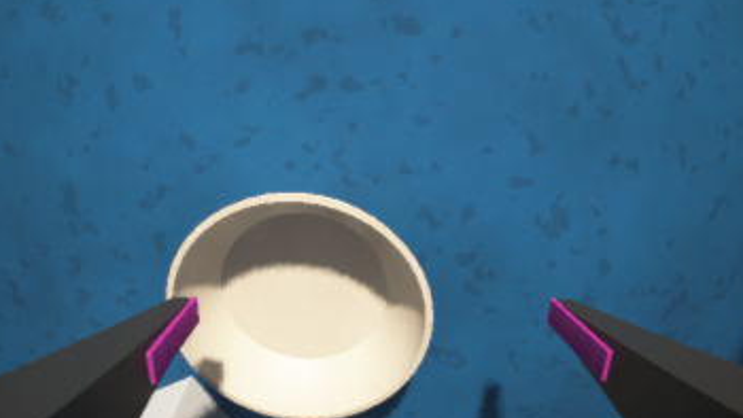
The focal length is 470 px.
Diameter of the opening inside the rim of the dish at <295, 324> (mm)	91 millimeters
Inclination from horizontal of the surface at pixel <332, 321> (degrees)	0 degrees
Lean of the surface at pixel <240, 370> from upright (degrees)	29 degrees
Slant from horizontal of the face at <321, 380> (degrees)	58 degrees
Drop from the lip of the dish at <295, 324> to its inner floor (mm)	23 millimeters
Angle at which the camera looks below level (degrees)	71 degrees
